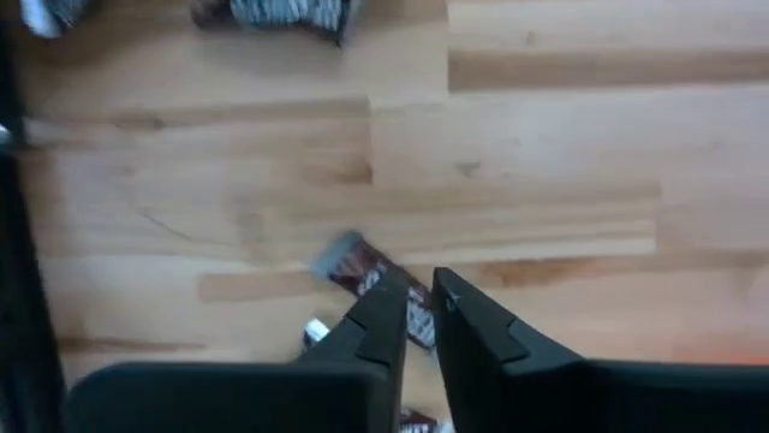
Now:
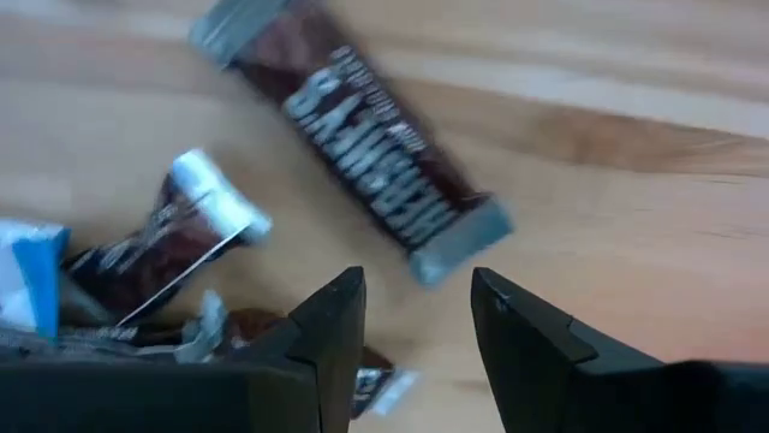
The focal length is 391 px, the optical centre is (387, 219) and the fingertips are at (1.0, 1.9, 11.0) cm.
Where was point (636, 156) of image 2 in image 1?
[535, 277]
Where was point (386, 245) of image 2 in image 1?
[417, 349]
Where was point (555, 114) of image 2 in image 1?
[487, 265]
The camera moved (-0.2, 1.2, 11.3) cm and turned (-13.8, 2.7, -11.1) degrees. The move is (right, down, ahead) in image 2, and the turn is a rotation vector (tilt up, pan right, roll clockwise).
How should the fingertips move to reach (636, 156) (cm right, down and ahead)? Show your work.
Match in image 1: (535, 277)
Lens distortion: small
Without the rotation = (535, 277) rotated by (13.8, -2.7, 11.1) degrees = (508, 208)
Parallax in x = 508 - 636 = -128 px
Pixels from centre = 508 - 387 = 121 px
Depth = (focal length * move right - pixels from centre * move ahead) / parallax = (391 * (-0.2) - 121 * 11.3) / (-128) = (-78.2 - 1367.3) / (-128) = -1445.5 / (-128) = 11.3 cm
Right of the camera = (x - centre x) * depth / focal length = (636 - 387) * 11.3 / 391 = 7.2 cm
Down from the camera = (y - centre y) * depth / focal length = (156 - 219) * 11.3 / 391 = -1.8 cm
From the fingertips = (right, down, depth) - fingertips = (7.2, -1.8, 11.3) - (1.0, 1.9, 11.0) = (6.2, -3.7, 0.3) cm
Would closing now pinch that exact spot? no
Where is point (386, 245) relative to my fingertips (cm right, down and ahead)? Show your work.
Match in image 1: (417, 349)
Lens distortion: small
Without the rotation = (417, 349) rotated by (13.8, -2.7, 11.1) degrees = (382, 252)
Parallax in y = 252 - 245 = 7 px, too small to triangulate
Depth by eye: about 12.5 cm
Right of the camera = (x - centre x) * depth / focal length = (386 - 387) * 12.5 / 391 = 0.0 cm
Down from the camera = (y - centre y) * depth / focal length = (245 - 219) * 12.5 / 391 = 0.8 cm
From the fingertips = (right, down, depth) - fingertips = (0.0, 0.8, 12.5) - (1.0, 1.9, 11.0) = (-1.0, -1.1, 1.5) cm
Would closing now pinch that exact spot? no
